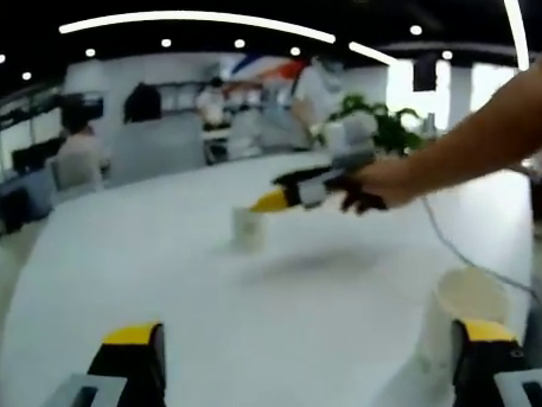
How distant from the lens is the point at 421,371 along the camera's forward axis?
17.9 cm

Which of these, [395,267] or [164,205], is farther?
[164,205]

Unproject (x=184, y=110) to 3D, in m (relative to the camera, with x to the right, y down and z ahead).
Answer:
(-1.778, -1.857, 4.660)

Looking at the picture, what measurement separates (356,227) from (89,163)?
1.608 metres

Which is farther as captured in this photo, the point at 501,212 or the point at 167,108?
the point at 167,108

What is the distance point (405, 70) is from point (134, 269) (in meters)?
6.396

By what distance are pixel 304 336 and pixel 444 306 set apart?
16.3cm

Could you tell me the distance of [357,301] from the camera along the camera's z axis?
0.982 ft

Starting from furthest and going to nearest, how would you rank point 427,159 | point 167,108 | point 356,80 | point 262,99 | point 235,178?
1. point 356,80
2. point 262,99
3. point 167,108
4. point 235,178
5. point 427,159

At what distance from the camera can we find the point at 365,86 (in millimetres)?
5587

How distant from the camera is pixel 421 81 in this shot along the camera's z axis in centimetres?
174.4

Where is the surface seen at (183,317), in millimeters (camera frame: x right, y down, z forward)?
(-116, 142, 286)

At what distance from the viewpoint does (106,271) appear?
1.238 ft

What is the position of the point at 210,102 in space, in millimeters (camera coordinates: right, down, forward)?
(-1049, -1690, 3949)

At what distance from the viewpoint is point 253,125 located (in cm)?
284.5

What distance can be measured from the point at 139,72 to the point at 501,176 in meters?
5.465

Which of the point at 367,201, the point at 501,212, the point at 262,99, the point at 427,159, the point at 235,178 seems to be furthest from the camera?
the point at 262,99

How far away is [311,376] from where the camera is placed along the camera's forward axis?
0.660 ft

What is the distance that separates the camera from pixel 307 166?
3.531 ft

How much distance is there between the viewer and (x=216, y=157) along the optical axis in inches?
111.11

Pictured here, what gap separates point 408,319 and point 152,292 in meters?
0.356

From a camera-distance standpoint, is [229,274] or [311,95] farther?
[311,95]

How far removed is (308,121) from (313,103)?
0.120 metres
